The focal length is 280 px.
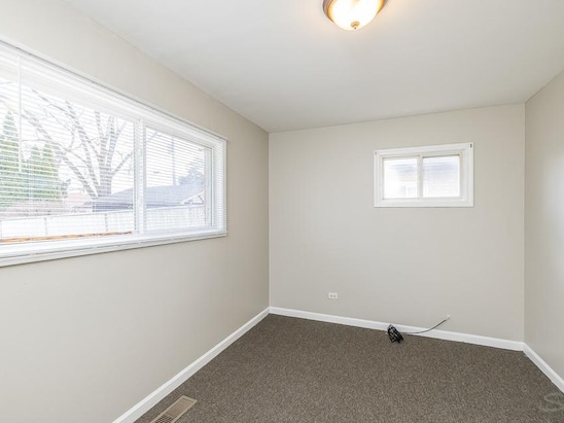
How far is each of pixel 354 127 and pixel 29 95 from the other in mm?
3047

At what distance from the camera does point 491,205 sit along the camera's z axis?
296cm

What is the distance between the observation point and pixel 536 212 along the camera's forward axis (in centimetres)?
264

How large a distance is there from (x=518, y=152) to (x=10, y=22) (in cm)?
396

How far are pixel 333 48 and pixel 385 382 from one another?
2570mm

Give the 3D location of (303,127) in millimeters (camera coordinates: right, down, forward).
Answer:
(266, -1084, 3615)

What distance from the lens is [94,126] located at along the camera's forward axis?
5.45ft

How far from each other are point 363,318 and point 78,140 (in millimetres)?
3318

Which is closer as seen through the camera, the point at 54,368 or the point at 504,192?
the point at 54,368

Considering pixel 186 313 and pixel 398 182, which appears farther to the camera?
pixel 398 182

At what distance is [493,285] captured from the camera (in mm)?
2966

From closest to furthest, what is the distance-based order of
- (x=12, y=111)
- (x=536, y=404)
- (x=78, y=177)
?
(x=12, y=111)
(x=78, y=177)
(x=536, y=404)

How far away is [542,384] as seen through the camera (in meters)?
2.29

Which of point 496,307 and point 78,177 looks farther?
point 496,307

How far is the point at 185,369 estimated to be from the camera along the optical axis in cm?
228

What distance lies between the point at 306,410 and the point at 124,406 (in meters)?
1.22

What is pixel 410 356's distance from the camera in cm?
272

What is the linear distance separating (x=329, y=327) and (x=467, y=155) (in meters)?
2.46

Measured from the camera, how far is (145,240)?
1.94 metres

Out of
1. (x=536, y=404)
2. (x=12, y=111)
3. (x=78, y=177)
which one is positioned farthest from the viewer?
(x=536, y=404)

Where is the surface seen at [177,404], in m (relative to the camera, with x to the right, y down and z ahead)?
(-0.75, 1.39, 1.99)

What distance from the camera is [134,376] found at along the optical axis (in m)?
1.85

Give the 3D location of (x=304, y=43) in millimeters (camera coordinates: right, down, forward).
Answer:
(142, -1099, 1845)
